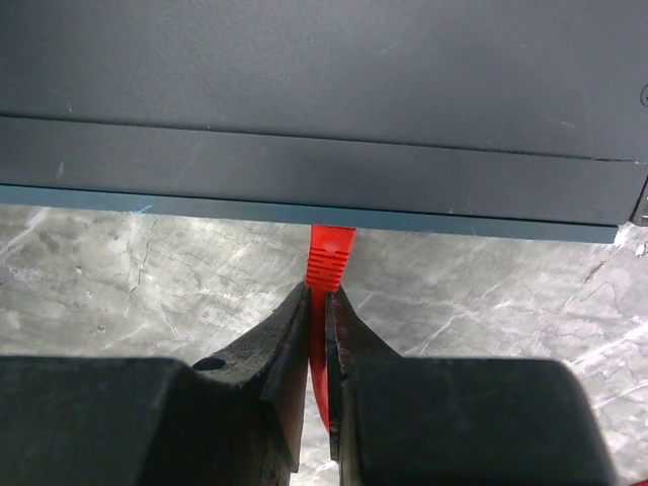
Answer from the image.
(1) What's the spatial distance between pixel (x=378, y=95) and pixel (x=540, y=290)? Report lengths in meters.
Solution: 0.110 meters
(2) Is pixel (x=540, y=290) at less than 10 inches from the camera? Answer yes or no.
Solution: yes
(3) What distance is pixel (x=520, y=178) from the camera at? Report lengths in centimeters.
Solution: 8.9 centimeters
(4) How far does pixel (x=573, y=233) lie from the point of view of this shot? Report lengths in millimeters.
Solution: 95 millimeters
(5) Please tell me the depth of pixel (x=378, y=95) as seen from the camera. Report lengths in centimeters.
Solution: 8.3 centimeters
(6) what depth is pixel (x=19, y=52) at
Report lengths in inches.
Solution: 3.1 inches
